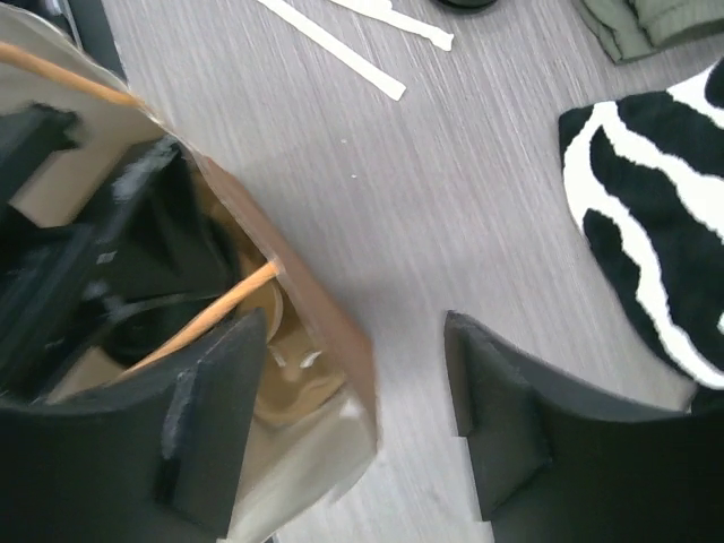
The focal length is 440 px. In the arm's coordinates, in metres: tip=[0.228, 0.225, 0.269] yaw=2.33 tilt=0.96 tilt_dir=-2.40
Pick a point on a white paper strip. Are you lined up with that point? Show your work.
White paper strip: pixel (308, 27)
Where the gripper would land, going straight down: (353, 314)
Gap right in the picture ≈ -0.045 m
Gap up in the picture ≈ 0.270 m
Picture right, in the arm's axes = (cos(yaw), sin(yaw)) = (cos(2.33), sin(2.33)) = (-0.688, 0.725)
Picture up, in the arm's axes = (-sin(yaw), cos(yaw)) = (-0.725, -0.688)
Move = gap right · picture right + gap up · picture up = -0.045 · (-0.688, 0.725) + 0.270 · (-0.725, -0.688) = (-0.165, -0.218) m
Goal = tip + move = (0.228, 0.225) + (-0.165, -0.218) = (0.063, 0.007) m
Distance to move = √((-0.165)² + (-0.218)²) = 0.273 m
Lined up (within 0.02 m)? 0.273 ≥ 0.02, so no
